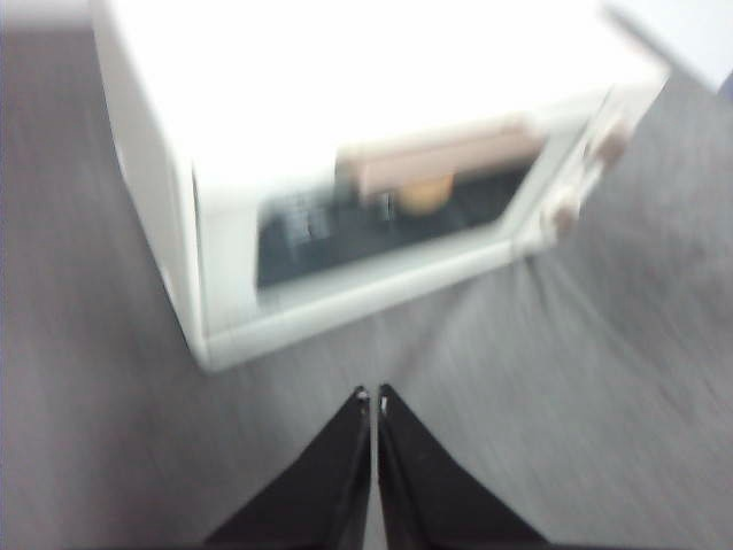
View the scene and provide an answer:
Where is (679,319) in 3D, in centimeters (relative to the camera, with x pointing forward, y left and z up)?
(54.0, -32.5, -4.7)

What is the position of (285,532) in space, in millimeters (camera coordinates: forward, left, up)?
(68, 10, -33)

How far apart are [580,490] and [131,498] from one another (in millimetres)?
319

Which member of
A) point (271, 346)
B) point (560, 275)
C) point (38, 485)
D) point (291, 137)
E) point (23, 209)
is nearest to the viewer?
point (291, 137)

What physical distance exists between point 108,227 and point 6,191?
0.306 ft

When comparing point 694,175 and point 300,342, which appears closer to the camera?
point 300,342

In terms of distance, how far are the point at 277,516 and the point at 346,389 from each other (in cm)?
34.1

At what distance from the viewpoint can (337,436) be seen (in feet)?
0.305

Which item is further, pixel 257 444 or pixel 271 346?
pixel 271 346

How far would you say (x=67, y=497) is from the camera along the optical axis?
0.323m

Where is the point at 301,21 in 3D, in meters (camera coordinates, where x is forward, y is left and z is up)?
(0.317, 0.039, 0.153)

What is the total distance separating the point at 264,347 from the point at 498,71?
26.3 centimetres

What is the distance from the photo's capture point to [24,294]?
399 mm

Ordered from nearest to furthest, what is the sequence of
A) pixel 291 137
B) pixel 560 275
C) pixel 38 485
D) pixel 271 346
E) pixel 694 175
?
pixel 291 137 → pixel 38 485 → pixel 271 346 → pixel 560 275 → pixel 694 175

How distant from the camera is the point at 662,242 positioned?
614mm

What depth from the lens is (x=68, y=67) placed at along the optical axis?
57.4 centimetres

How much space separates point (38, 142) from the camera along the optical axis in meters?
0.498

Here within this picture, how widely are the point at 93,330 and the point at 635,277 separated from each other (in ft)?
1.727

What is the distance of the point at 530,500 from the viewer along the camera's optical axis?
0.385 m

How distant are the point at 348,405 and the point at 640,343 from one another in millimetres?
487

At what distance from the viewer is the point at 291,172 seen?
0.927ft

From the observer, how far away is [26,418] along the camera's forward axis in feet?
1.133

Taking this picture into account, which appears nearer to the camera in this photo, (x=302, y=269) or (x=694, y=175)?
(x=302, y=269)
